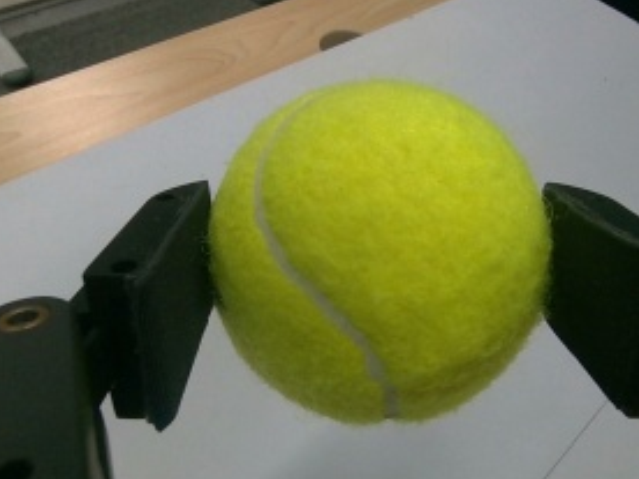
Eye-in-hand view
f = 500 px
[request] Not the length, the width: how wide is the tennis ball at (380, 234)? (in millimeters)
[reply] Something like 66mm.
